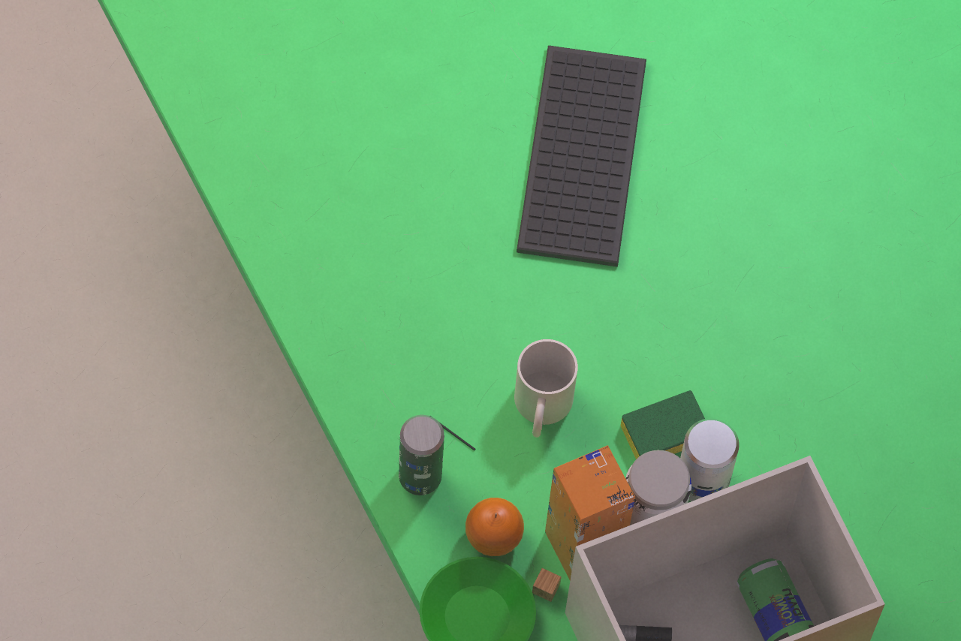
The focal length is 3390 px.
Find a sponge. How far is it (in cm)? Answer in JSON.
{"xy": [661, 424], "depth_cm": 418.6}
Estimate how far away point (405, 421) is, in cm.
420.9
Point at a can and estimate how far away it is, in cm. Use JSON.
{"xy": [709, 456], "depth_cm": 407.0}
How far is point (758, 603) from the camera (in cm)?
406.5
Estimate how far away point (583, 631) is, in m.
4.040
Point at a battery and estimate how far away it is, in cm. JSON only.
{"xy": [646, 633], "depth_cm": 407.9}
